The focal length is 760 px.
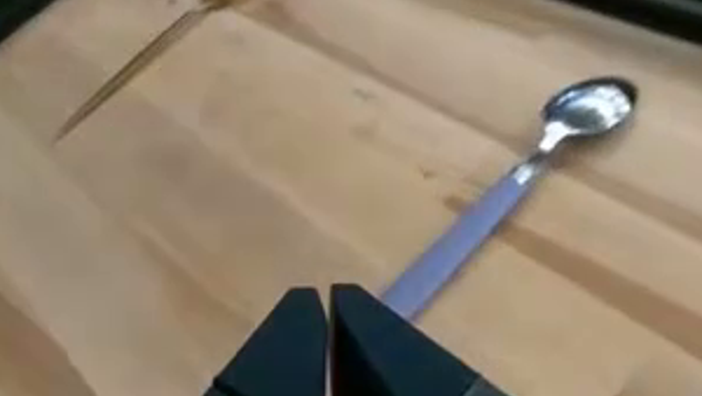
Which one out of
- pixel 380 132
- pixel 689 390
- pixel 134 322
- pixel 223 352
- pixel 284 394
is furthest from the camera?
pixel 380 132

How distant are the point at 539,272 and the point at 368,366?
0.266 m

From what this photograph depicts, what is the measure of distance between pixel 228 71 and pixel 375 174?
0.141m

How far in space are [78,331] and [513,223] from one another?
22.1 centimetres

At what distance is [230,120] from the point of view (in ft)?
1.468

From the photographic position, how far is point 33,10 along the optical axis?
1.955 ft

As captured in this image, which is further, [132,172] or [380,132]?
[132,172]

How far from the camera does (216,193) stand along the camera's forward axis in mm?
414

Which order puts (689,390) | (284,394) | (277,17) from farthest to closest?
(277,17)
(689,390)
(284,394)

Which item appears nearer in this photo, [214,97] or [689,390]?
[689,390]

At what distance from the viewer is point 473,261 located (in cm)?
34.5

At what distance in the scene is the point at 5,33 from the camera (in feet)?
1.925

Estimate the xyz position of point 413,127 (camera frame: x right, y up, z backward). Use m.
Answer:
(0.031, 0.037, -0.405)

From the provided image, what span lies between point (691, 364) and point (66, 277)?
11.80 inches

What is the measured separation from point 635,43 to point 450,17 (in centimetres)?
10.1

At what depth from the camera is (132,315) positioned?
1.236ft

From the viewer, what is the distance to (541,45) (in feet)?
1.367

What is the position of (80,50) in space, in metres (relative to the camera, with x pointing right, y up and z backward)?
(-0.201, 0.109, -0.541)

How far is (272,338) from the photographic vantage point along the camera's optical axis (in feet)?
0.280

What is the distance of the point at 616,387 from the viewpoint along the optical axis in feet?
0.973

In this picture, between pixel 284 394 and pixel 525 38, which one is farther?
pixel 525 38

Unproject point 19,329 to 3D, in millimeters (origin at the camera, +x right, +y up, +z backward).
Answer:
(-178, -71, -389)

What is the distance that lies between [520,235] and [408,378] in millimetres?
280
